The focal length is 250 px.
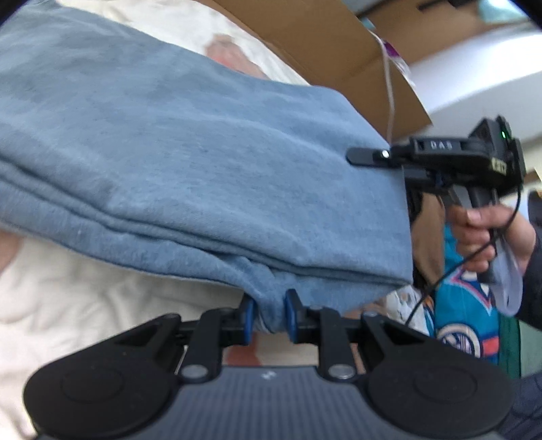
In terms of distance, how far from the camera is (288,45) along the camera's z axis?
1.690ft

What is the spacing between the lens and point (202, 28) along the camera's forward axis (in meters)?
0.33

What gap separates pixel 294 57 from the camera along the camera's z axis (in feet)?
1.76

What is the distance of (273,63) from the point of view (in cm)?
45.8

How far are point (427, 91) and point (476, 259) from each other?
0.72 meters

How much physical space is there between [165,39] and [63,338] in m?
0.40

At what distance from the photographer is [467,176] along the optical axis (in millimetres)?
192

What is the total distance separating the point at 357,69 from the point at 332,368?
683 mm

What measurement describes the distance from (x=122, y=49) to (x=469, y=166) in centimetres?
36.1

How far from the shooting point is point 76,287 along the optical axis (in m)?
0.14

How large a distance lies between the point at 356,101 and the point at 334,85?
71 millimetres

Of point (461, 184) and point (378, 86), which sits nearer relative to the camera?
point (461, 184)

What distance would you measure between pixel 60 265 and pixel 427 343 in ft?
0.70

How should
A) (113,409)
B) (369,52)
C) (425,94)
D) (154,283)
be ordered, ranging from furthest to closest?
1. (425,94)
2. (369,52)
3. (154,283)
4. (113,409)

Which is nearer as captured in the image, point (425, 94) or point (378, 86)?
point (378, 86)

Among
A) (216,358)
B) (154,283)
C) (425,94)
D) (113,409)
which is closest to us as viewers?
(113,409)

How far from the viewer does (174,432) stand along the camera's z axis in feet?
0.12

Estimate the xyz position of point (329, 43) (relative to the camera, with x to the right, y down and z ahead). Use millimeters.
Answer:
(169, -497, 479)

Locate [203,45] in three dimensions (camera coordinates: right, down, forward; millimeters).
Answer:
(-100, -320, 315)

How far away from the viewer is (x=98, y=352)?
0.06m

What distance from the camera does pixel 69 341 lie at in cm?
12.7

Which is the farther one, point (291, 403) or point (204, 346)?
point (204, 346)

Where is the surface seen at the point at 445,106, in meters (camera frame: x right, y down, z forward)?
(0.547, -0.397, 0.524)
